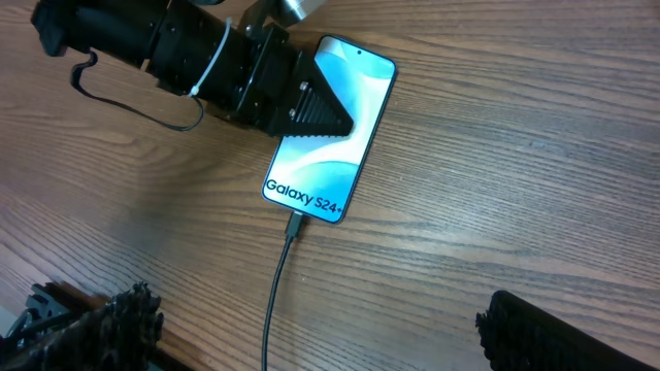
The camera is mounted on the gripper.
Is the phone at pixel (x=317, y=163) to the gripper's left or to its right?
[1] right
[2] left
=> 2
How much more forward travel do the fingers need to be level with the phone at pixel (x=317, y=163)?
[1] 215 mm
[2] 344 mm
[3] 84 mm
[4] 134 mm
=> 1
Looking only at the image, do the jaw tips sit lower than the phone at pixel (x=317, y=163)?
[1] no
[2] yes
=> 2
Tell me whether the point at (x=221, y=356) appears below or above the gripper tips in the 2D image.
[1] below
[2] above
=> 1
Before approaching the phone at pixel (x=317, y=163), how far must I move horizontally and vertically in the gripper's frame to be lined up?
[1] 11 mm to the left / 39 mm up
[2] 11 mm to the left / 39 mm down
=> 2
